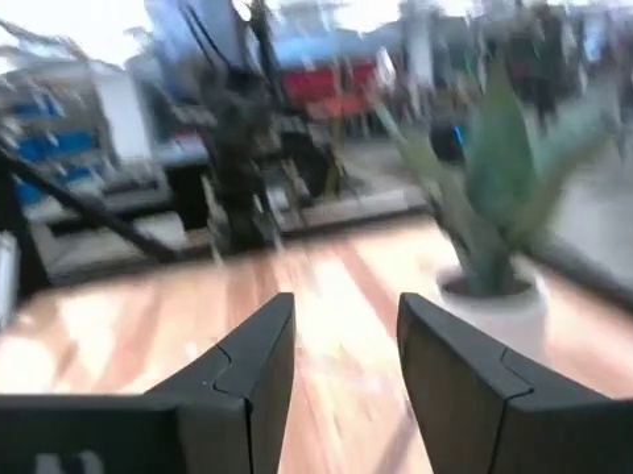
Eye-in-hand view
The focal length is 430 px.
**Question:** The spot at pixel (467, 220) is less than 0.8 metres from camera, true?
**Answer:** yes

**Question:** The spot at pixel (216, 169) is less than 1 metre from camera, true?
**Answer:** yes

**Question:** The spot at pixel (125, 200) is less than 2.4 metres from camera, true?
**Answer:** yes

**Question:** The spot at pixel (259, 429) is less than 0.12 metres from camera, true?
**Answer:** yes

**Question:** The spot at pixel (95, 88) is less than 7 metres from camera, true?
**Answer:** yes

